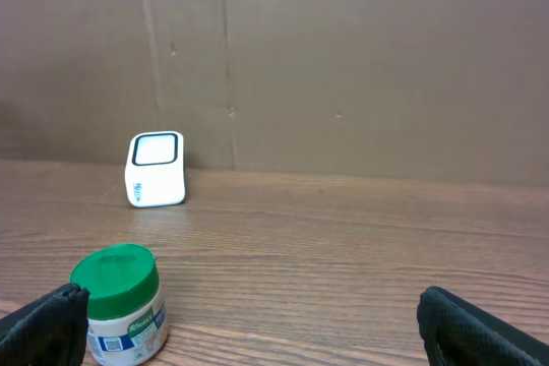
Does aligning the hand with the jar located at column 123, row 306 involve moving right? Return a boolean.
False
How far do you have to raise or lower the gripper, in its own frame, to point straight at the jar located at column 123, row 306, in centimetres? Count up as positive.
-11.5
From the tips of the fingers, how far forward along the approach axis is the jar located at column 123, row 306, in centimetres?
11.1
